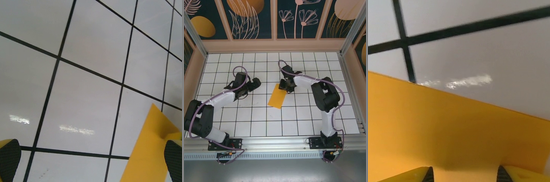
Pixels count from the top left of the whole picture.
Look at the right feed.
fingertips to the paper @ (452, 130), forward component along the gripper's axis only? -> Approx. 1.0 cm.
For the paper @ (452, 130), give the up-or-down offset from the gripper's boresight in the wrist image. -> 1.8 cm up.
